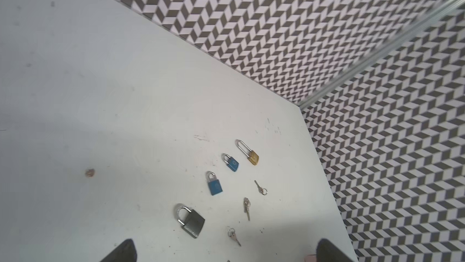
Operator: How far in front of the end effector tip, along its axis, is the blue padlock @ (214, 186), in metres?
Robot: 0.221 m
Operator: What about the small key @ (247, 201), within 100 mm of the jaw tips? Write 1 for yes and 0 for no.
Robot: 0
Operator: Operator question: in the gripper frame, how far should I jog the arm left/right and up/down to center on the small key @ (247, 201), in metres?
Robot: right: 0.055 m, down: 0.196 m
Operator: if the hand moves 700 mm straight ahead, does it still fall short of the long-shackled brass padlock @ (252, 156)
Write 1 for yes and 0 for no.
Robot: 0
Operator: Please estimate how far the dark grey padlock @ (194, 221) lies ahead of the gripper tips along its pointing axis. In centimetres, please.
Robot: 15.2 cm
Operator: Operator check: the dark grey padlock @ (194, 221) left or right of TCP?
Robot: left
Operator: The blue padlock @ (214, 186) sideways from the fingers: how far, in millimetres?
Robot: left: 13 mm
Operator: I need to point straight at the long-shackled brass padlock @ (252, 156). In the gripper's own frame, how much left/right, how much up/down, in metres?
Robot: right: 0.080 m, down: 0.146 m
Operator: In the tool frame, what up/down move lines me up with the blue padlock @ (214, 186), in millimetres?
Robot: down: 138 mm
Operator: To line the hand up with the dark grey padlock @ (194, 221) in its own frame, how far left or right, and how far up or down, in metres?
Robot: left: 0.044 m, down: 0.148 m
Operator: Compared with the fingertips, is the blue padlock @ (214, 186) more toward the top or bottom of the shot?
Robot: top
